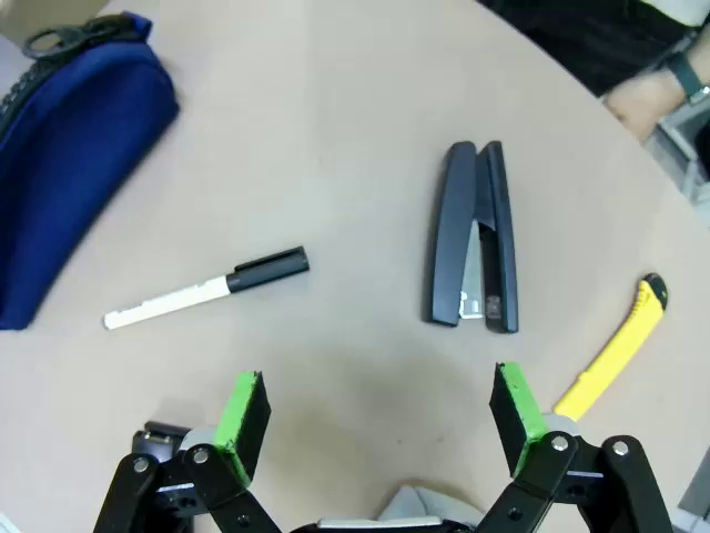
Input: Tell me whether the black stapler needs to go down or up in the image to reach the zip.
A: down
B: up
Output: B
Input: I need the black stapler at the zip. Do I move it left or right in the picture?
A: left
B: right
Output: A
